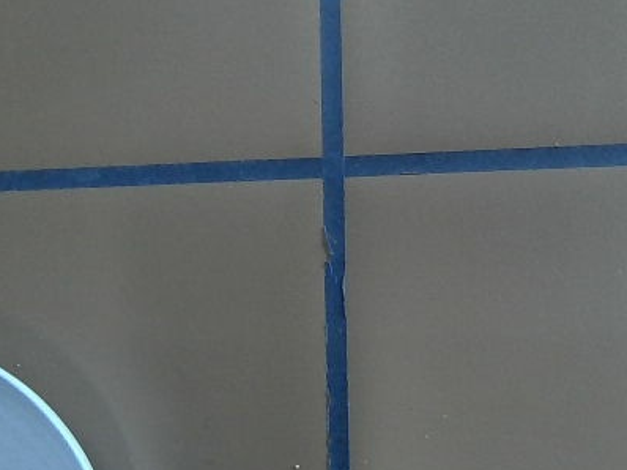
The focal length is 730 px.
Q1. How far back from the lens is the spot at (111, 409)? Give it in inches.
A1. 14.2 in

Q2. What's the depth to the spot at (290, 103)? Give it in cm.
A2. 35.6 cm

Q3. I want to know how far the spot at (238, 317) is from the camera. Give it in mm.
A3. 353 mm

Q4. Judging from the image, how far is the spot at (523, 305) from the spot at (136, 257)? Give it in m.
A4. 0.188 m

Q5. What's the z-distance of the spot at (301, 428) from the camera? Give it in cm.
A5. 34.4 cm

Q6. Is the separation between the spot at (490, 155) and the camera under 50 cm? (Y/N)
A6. Y

